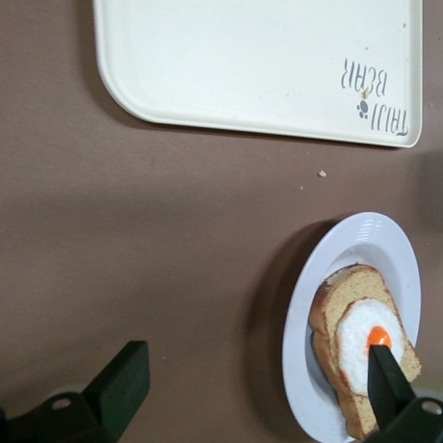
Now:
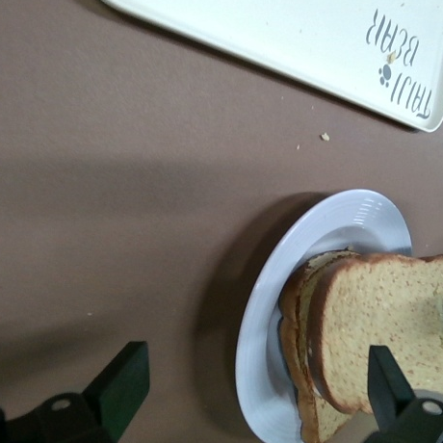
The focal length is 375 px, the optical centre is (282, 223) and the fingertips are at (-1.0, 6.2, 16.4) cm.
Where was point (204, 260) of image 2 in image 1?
[242, 297]
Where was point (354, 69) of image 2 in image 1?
[336, 112]
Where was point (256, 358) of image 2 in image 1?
[299, 368]
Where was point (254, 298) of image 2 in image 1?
[290, 319]
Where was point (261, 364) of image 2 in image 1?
[304, 374]
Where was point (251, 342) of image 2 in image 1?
[294, 354]
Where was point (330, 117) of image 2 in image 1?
[324, 157]
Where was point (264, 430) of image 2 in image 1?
[314, 429]
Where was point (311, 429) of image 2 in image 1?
[355, 423]
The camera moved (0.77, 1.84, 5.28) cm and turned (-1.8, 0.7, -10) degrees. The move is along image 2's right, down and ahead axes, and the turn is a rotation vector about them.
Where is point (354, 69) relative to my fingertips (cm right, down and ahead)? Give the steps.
In image 1: (336, 112)
Lens distortion: small
Without the rotation = (336, 112) rotated by (1.8, -0.7, 10) degrees = (351, 110)
Disparity in y = 110 − 69 = 41 px
Pixels from centre = 110 − 223 = -113 px
Depth = (focal length × move down − pixels from centre × move ahead) / disparity = (375 × 1.84 − (-113) × 5.28) / 41 = (690 − (-596.64)) / 41 = 1286.64 / 41 = 31.4 cm
Right of the camera ≈ 6.1 cm
Down from the camera ≈ -13.1 cm
From the fingertips = (right, down, depth) − fingertips = (6.1, -13.1, 31.4) − (-1.0, 6.2, 16.4) = (7.1, -19.3, 15.0) cm
Between the fingers? no
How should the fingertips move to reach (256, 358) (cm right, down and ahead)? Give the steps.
In image 1: (299, 368)
Lens distortion: small
Without the rotation = (299, 368) rotated by (1.8, -0.7, 10) degrees = (270, 355)
Disparity in x = 270 − 256 = 14 px
Pixels from centre = 270 − 282 = -12 px
Depth = (focal length × move right − pixels from centre × move ahead) / disparity = (375 × 0.77 − (-12) × 5.28) / 14 = (288.75 − (-63.36)) / 14 = 352.11 / 14 = 25.2 cm
Right of the camera = (x − centre x) × depth / focal length = (256 − 282) × 25.2 / 375 = -1.7 cm
Down from the camera = (y − centre y) × depth / focal length = (358 − 223) × 25.2 / 375 = 9.1 cm
From the fingertips = (right, down, depth) − fingertips = (-1.7, 9.1, 25.2) − (-1.0, 6.2, 16.4) = (-0.7, 2.9, 8.8) cm
Between the fingers? no
